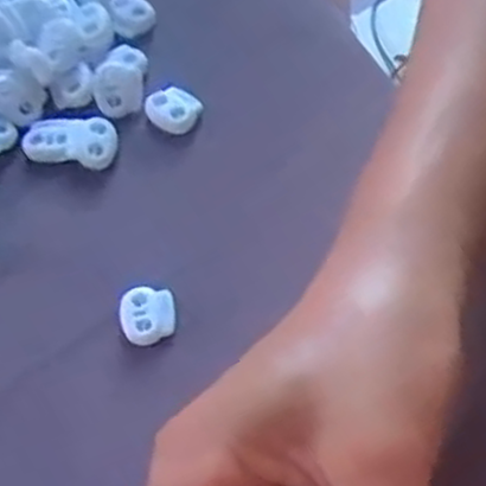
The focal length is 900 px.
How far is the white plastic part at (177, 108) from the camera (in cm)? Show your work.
Edge pixels: (146, 97), (196, 123)
Actual span: about 2.3 cm
Span in pixels = sqrt((196 - 146)^2 + (123 - 97)^2) = 56 px
Depth = focal length * actual span / span in pixels = 900 * 2.3 / 56 = 37.0 cm
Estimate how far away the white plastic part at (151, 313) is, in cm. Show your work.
Edge pixels: (145, 286), (145, 346)
Actual span: about 2.2 cm
Span in pixels = 346 - 286 = 60 px
Depth = focal length * actual span / span in pixels = 900 * 2.2 / 60 = 33.0 cm
